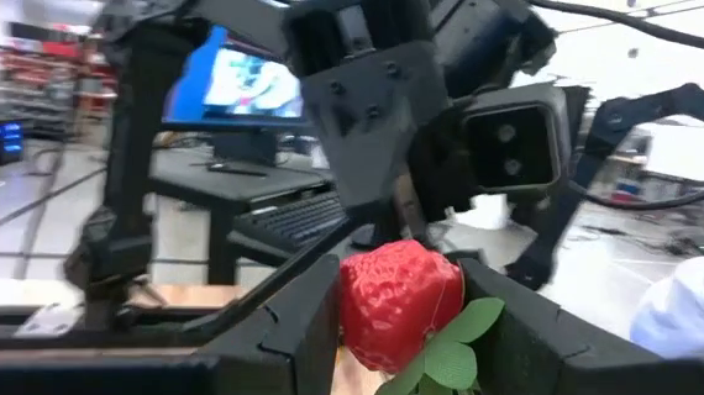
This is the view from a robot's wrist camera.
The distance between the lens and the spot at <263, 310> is 7.3 centimeters.
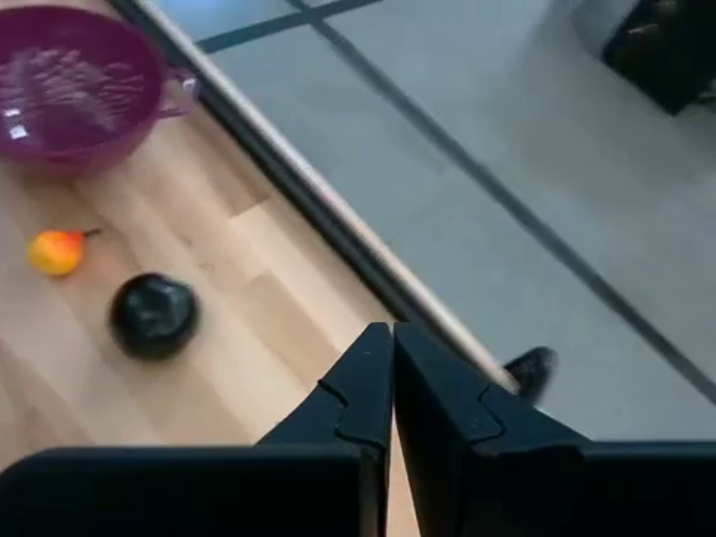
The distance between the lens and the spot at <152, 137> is 41.7 centimeters.
